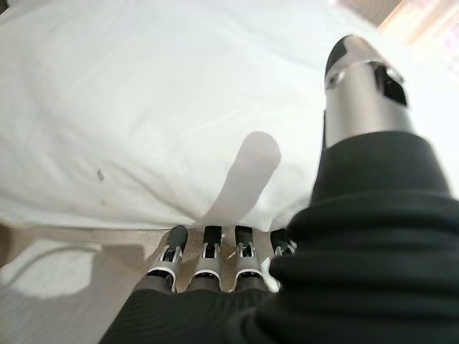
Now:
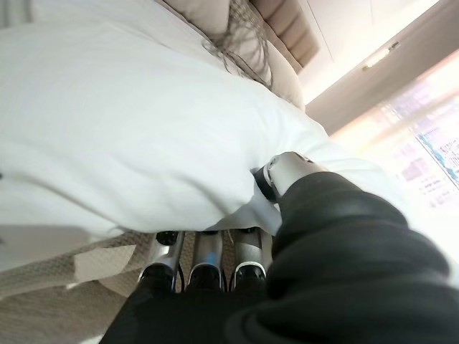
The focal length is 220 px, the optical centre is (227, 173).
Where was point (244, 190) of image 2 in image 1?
out of view
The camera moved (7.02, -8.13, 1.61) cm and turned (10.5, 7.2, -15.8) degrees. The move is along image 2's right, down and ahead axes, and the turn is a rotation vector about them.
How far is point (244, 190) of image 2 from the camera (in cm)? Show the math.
Same point in image 1: out of view, so can't triangulate
Depth by eye ≈ 10.8 cm
